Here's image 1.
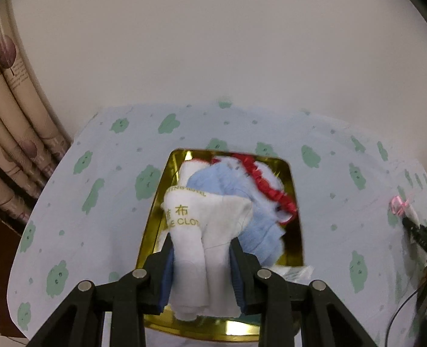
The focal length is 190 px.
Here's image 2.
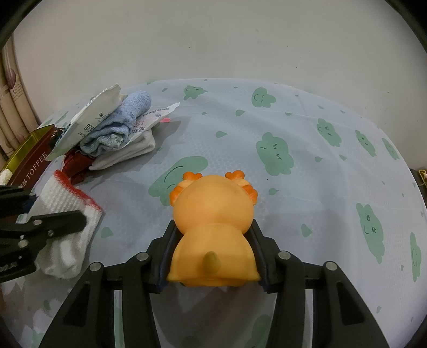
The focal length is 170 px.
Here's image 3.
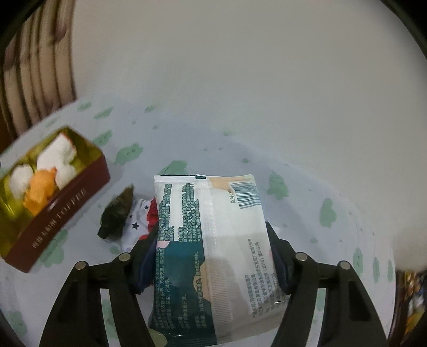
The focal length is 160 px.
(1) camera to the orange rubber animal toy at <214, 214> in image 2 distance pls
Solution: 8.7 centimeters
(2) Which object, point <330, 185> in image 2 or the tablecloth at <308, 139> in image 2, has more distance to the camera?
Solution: the tablecloth at <308, 139> in image 2
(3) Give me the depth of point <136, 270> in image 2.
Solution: 6.2 centimeters
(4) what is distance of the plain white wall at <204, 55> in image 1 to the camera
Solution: 34.6 centimeters
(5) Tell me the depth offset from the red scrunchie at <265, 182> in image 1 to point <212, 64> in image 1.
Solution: 13.2 centimeters
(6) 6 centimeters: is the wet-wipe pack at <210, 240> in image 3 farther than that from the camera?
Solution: yes
